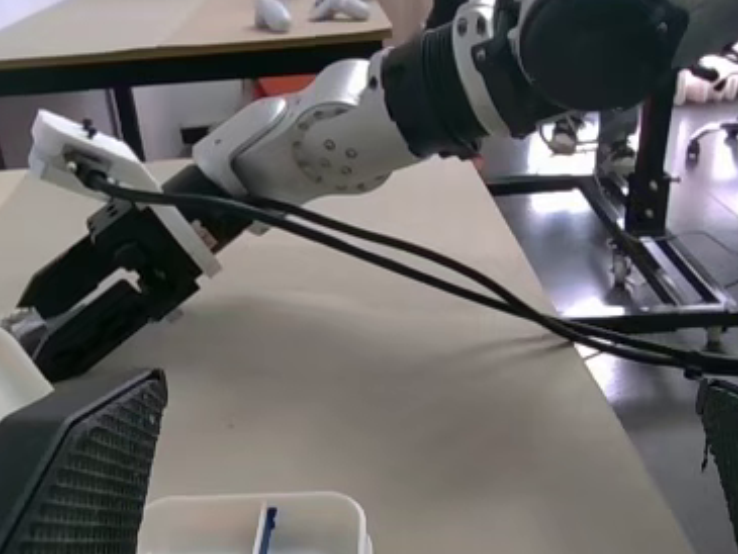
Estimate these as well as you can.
Q: Is the spot at pixel (160, 401) more than 6.1 centimetres from where the picture was taken? (Y/N)
A: Y.
Q: How far is the spot at pixel (706, 397) from me, looking through this camera (centimeters)? A rough figure will do. Write numbers in words.
A: Ten centimetres.
Q: At what distance from the camera does the spot at pixel (490, 492) appear (centimeters)? A rough figure will do. Write numbers in words.
A: Thirty-one centimetres.
